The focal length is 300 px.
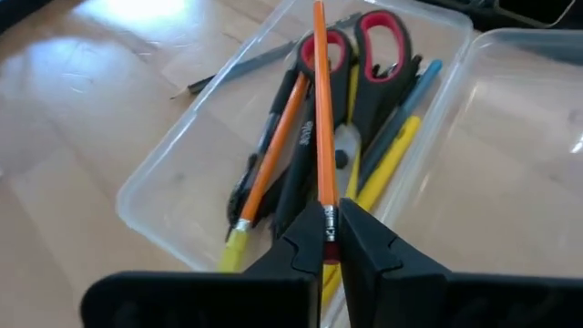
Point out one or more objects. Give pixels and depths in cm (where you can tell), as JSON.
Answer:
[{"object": "orange pencil", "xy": [323, 119]}, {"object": "red-handled scissors", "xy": [364, 49], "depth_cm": 19.0}]

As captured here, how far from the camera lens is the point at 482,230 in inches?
6.38

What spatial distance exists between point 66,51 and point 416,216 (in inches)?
14.50

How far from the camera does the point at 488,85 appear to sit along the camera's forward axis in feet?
0.681

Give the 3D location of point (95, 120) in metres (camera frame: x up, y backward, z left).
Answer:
(0.040, -0.249, 0.170)

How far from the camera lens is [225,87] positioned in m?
0.244

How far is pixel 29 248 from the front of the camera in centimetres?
19.9

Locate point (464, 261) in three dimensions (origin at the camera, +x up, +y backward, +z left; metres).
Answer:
(-0.050, -0.156, -0.091)

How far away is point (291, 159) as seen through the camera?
17.1 centimetres

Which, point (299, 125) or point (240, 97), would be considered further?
point (240, 97)

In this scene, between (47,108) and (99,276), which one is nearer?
(99,276)

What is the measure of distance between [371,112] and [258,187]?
0.079m

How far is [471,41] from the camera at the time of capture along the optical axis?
0.229m

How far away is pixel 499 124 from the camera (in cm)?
19.1

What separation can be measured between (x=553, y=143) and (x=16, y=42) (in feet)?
1.658

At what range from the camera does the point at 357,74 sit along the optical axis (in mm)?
188

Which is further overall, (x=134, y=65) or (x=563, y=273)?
(x=134, y=65)
